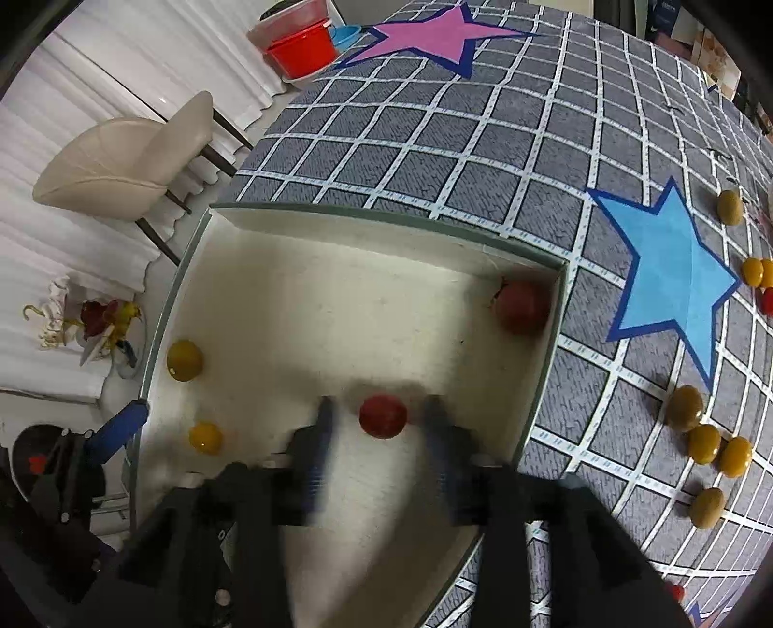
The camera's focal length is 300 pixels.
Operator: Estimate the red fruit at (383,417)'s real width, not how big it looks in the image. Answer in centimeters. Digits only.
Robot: 2.1
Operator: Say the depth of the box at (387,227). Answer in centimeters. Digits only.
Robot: 12.8
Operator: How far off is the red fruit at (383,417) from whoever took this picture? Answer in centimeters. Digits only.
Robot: 11.8
